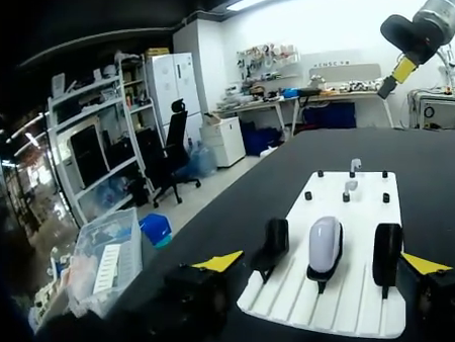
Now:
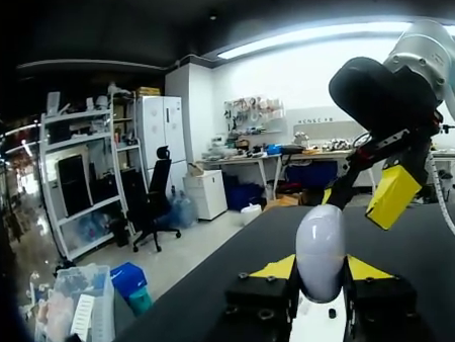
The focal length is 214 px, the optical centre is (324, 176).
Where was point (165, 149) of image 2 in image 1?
[180, 102]
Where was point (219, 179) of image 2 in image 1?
[237, 126]
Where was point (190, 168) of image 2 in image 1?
[206, 118]
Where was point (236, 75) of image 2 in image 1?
[246, 25]
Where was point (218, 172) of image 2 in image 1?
[235, 119]
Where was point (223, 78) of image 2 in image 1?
[234, 29]
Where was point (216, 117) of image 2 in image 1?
[229, 68]
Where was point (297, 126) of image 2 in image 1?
[313, 70]
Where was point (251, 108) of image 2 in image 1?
[264, 55]
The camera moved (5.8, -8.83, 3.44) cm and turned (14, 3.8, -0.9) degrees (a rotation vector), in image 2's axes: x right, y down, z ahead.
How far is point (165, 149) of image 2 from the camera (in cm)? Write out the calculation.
In image 1: (180, 102)
Lens distortion: too large to triangulate
Depth ≈ 201.2 cm
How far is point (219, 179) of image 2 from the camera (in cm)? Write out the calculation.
In image 1: (237, 126)
Lens distortion: too large to triangulate
Depth ≈ 272.1 cm
